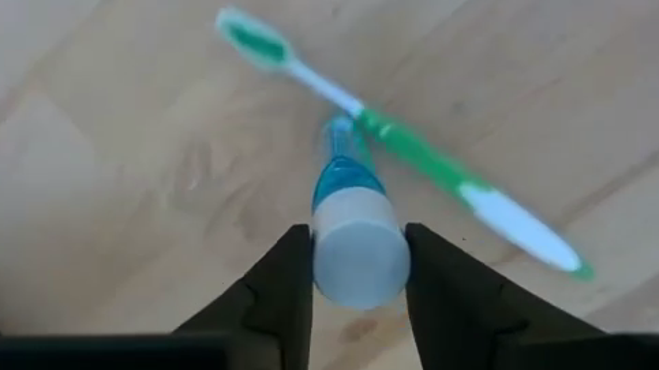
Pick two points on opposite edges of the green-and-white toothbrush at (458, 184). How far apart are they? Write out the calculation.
Actual size ≈ 18.6 cm
Edge pixels: (218, 13), (590, 279)
Size in the image = sqrt((590 - 218)^2 + (279 - 13)^2) = 457 px
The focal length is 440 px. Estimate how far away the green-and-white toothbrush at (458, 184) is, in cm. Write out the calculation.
Distance from the camera = focal length * actual size / size in the image = 440 * 18.6 / 457 = 17.9 cm
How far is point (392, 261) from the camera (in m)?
0.093
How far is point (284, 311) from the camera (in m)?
0.064
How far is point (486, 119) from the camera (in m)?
0.173
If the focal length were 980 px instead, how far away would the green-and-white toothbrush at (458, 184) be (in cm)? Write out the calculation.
Distance from the camera = focal length * actual size / size in the image = 980 * 18.6 / 457 = 39.9 cm
